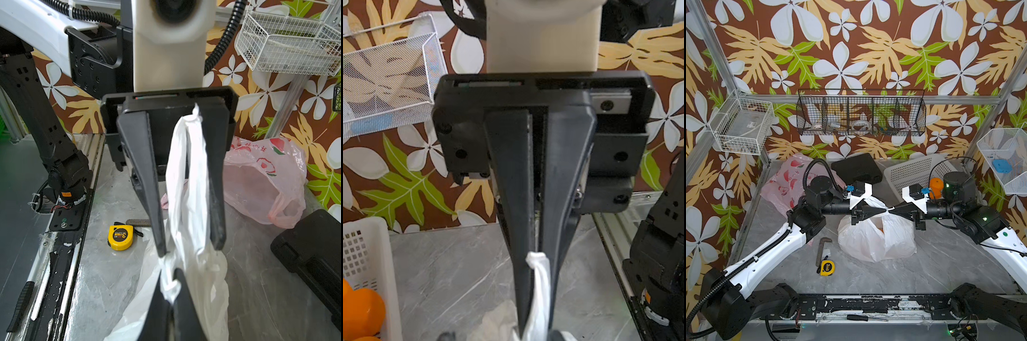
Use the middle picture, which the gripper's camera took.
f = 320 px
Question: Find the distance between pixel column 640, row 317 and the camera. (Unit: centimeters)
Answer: 49.6

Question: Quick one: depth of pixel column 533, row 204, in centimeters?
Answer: 12.0

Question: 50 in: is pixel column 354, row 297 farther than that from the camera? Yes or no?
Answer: No

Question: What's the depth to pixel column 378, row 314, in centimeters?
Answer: 49.5

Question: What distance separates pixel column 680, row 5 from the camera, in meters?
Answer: 0.251

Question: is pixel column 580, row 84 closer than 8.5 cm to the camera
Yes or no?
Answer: No

